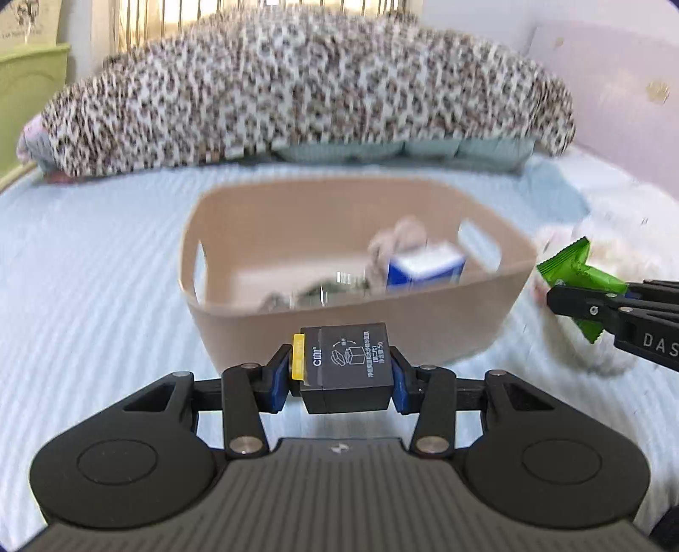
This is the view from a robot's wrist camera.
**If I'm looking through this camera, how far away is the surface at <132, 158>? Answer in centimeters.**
About 57.5 cm

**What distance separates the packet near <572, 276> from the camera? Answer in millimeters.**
About 161 mm

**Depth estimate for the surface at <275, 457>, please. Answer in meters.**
About 0.056 m

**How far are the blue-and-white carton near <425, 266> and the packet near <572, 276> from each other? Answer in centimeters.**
About 11.9 cm

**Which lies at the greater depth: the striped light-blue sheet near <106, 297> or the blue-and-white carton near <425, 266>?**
The striped light-blue sheet

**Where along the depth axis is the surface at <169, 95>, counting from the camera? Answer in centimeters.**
About 53.3 cm

